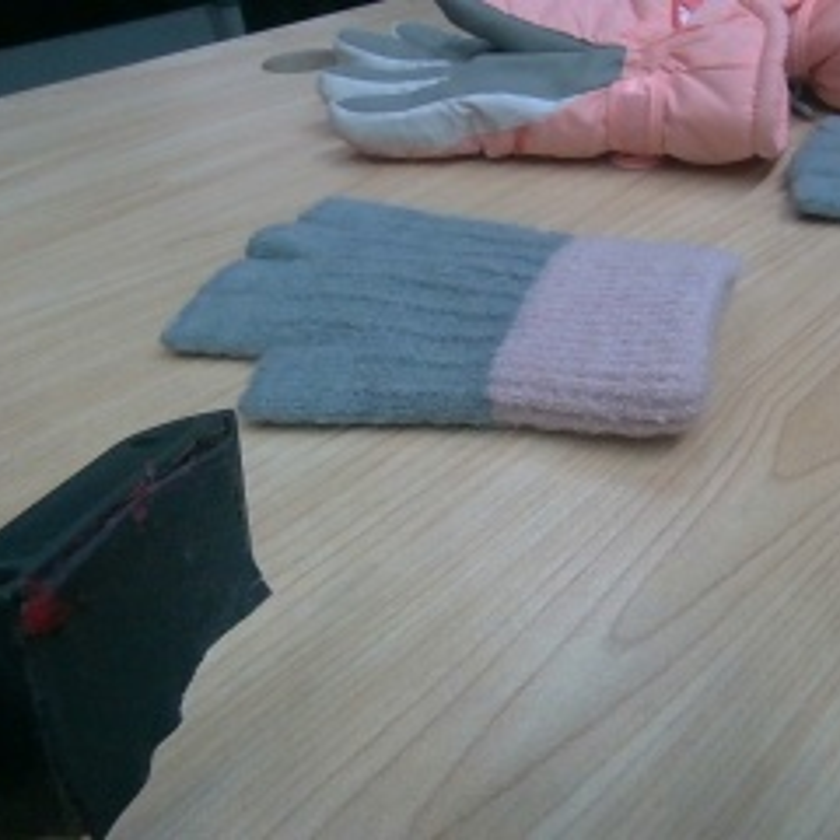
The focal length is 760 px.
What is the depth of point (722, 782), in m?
0.123
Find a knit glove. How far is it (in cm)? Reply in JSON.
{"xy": [425, 320], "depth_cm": 21.3}
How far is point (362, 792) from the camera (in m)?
0.124
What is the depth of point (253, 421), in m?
0.197
